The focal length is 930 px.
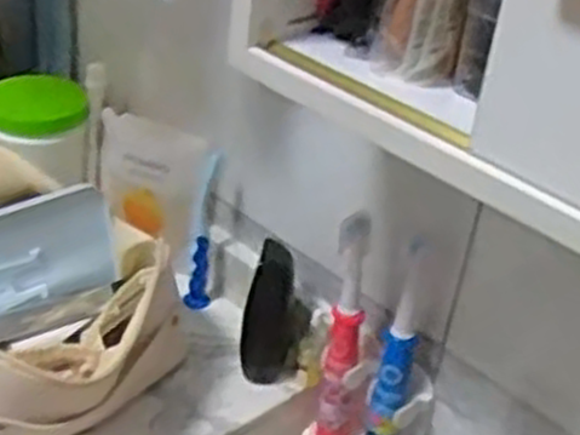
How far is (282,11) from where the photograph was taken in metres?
0.501

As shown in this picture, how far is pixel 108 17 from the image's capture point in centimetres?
78.3

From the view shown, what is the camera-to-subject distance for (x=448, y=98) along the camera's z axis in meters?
0.476

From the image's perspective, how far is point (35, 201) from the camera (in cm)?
67.0

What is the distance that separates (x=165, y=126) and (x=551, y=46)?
0.421 meters

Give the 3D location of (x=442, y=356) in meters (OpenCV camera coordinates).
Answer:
(0.105, 0.096, 0.647)

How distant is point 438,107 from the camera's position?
47.8cm

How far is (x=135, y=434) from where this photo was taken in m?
0.645

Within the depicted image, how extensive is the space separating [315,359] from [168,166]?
0.632 ft

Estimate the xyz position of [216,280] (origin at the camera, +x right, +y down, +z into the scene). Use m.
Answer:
(-0.062, 0.053, 0.773)

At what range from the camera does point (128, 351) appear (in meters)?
0.592

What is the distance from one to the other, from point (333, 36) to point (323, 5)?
0.058 ft

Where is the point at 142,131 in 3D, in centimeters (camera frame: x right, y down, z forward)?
(-11.9, -6.9, 74.7)

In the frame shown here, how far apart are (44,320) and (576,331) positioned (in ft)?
1.437

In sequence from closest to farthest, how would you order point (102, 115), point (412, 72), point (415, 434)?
point (412, 72) → point (415, 434) → point (102, 115)

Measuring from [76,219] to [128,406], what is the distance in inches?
5.62

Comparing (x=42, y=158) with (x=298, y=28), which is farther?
(x=42, y=158)

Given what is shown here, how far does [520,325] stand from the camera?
82.6 centimetres

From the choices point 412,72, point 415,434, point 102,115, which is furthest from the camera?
point 102,115

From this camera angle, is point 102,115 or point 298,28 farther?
point 102,115

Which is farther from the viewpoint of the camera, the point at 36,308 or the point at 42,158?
the point at 42,158

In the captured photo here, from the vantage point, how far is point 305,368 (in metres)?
0.698

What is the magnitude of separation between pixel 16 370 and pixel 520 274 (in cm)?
46.4
